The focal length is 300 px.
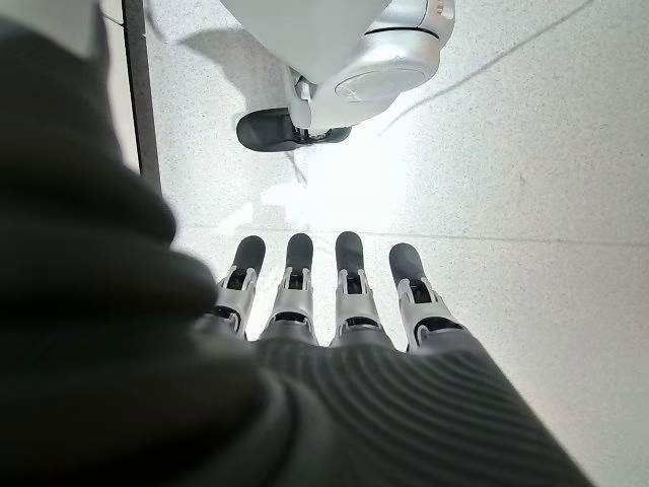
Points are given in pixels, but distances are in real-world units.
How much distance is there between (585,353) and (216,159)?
0.76 metres

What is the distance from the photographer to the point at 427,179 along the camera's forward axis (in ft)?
1.63

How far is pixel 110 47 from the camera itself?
1.184ft

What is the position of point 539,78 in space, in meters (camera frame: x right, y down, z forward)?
(0.358, -0.249, 0.444)

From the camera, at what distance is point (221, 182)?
0.52 m

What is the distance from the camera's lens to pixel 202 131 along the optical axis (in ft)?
1.62

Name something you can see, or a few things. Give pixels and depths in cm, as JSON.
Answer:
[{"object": "floor", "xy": [526, 152], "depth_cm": 47.4}]

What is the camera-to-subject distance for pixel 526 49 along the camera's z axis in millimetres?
435

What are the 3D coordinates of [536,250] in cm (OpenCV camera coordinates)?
(40.5, 0.7, 51.2)

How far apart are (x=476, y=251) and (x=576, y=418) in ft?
1.40

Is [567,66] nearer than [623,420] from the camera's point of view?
Yes

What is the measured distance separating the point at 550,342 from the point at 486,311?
5.36 inches

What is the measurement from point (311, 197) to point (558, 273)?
44.6 centimetres

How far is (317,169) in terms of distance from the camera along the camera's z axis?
19.86 inches

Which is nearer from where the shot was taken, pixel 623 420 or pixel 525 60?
pixel 525 60

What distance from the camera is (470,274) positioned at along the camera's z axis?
1.752 ft

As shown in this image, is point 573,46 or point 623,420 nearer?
point 573,46

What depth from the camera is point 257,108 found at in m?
0.48
